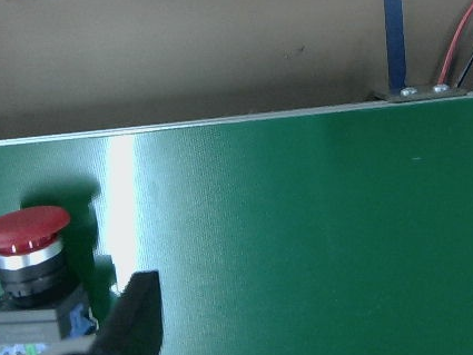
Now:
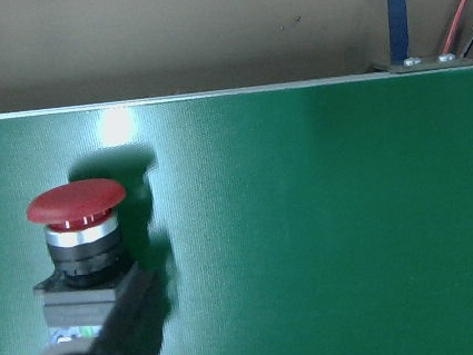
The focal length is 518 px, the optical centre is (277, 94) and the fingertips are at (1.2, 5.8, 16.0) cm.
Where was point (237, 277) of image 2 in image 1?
[235, 287]
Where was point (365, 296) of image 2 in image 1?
[365, 303]
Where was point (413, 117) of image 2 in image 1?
[410, 142]
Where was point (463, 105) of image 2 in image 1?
[456, 131]
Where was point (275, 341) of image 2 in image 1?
[270, 344]
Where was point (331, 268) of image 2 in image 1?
[331, 278]
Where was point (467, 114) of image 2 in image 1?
[461, 139]
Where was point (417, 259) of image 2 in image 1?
[418, 269]
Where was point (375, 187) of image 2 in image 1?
[376, 205]
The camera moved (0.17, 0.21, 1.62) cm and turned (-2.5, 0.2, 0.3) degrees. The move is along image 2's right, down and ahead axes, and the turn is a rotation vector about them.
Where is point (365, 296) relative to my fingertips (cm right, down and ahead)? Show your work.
Match in image 1: (365, 303)
Lens distortion: too large to triangulate
Estimated depth: about 23.1 cm
Right of the camera = (x - centre x) * depth / focal length = (365 - 277) * 23.1 / 518 = 3.9 cm
Down from the camera = (y - centre y) * depth / focal length = (296 - 94) * 23.1 / 518 = 9.0 cm
From the fingertips = (right, down, depth) - fingertips = (3.9, 9.0, 23.1) - (1.2, 5.8, 16.0) = (2.7, 3.2, 7.1) cm
Between the fingers? no
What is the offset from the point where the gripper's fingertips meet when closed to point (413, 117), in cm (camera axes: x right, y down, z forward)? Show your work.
Match in image 1: (410, 142)
Lens distortion: small
Without the rotation = (410, 142) rotated by (2.5, -0.2, -0.3) degrees = (408, 119)
Disparity in x = 408 - 413 = -5 px, too small to triangulate
Estimated depth: about 22.1 cm
Right of the camera = (x - centre x) * depth / focal length = (413 - 277) * 22.1 / 518 = 5.8 cm
Down from the camera = (y - centre y) * depth / focal length = (117 - 94) * 22.1 / 518 = 1.0 cm
From the fingertips = (right, down, depth) - fingertips = (5.8, 1.0, 22.1) - (1.2, 5.8, 16.0) = (4.6, -4.8, 6.1) cm
Between the fingers? no
